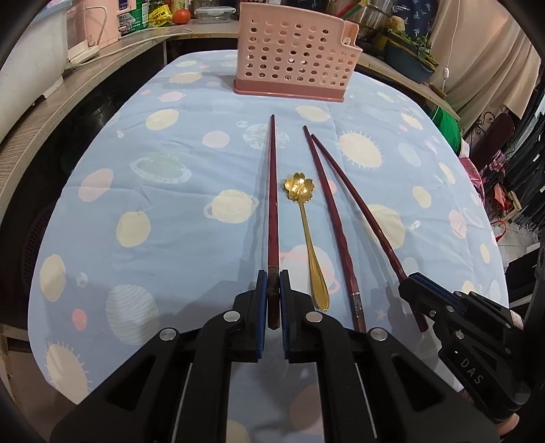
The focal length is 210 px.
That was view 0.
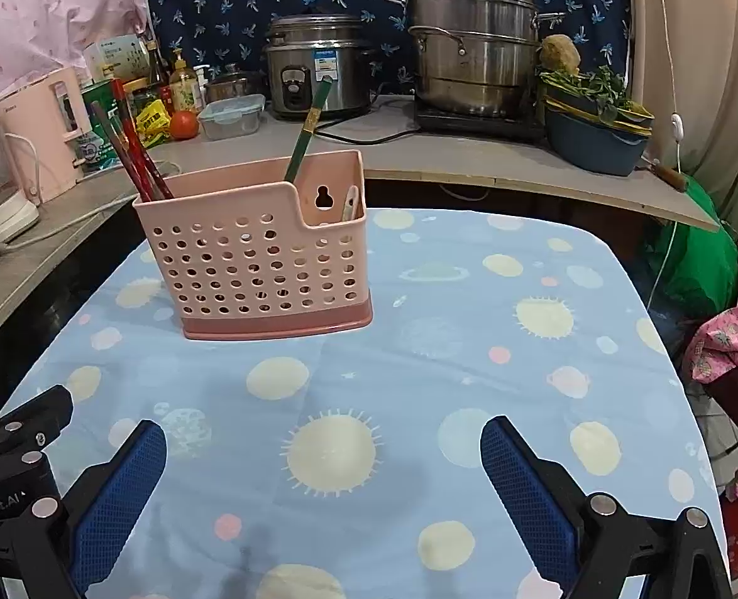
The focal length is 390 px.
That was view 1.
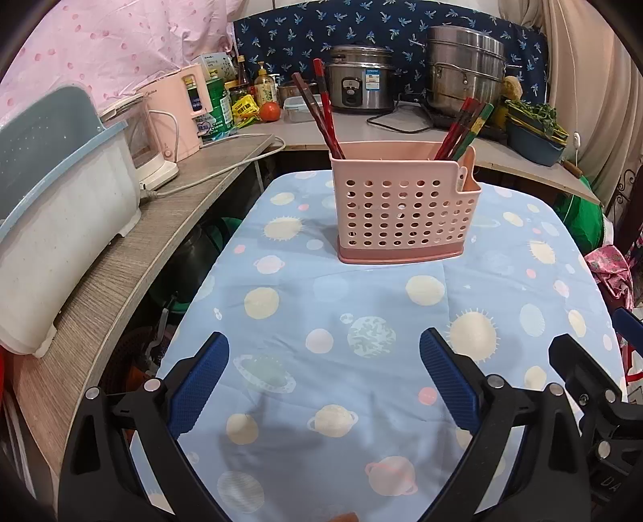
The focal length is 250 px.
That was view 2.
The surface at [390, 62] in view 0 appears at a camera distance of 21.3 in.
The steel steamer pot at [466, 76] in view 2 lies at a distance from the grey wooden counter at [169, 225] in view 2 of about 32.1 in.
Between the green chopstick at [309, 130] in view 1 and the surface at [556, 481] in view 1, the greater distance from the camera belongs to the green chopstick at [309, 130] in view 1.
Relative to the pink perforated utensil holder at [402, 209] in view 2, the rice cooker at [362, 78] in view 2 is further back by 14.5 in.
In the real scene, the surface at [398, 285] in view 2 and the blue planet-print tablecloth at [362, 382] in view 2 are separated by 5.0 in, point to point.
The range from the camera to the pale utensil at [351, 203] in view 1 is 13.1 in.
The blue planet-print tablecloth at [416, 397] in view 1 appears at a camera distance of 11.3 in.
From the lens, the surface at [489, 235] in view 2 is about 13.2 in away.
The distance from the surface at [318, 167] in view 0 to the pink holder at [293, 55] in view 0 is 6.8 in.
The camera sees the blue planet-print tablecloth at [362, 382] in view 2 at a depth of 8.6 in.
